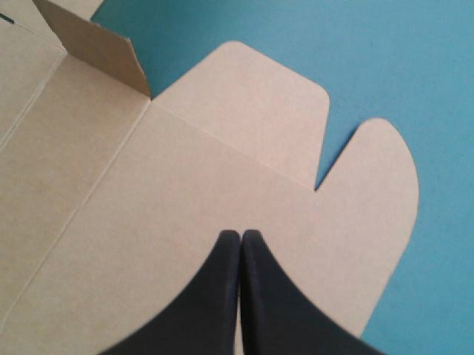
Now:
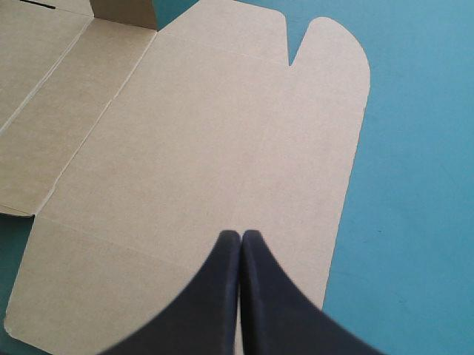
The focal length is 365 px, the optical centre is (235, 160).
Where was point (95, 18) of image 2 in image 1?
[68, 54]
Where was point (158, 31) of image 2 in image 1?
[151, 99]
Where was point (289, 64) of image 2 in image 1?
[315, 188]
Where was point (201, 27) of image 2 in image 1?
[212, 100]
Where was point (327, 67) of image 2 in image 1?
[362, 202]
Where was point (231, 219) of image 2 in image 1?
out of view
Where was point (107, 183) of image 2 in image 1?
[64, 333]
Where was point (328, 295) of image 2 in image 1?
out of view
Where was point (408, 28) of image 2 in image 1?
out of view
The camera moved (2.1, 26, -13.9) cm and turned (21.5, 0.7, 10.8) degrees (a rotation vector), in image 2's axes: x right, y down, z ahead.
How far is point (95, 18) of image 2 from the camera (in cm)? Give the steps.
Match in image 1: (68, 54)
Lens distortion: small
With the camera's turn undone = (68, 54) rotated by (-21.5, -0.7, -10.8) degrees = (62, 226)
Parallax in y = 226 - 18 = 208 px
Pixels from centre = 226 - 160 = 66 px
Depth = (focal length * move down - pixels from centre * move ahead) / parallax = (365 * 26 - 66 * (-13.9)) / 208 = (9490 - (-917.4)) / 208 = 10407.4 / 208 = 50.0 cm
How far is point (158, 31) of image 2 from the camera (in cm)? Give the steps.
Match in image 1: (151, 99)
Lens distortion: small
With the camera's turn undone = (151, 99) rotated by (-21.5, -0.7, -10.8) degrees = (148, 255)
Parallax in y = 255 - 31 = 224 px
Pixels from centre = 255 - 160 = 95 px
Depth = (focal length * move down - pixels from centre * move ahead) / parallax = (365 * 26 - 95 * (-13.9)) / 224 = (9490 - (-1320.5)) / 224 = 10810.5 / 224 = 48.3 cm
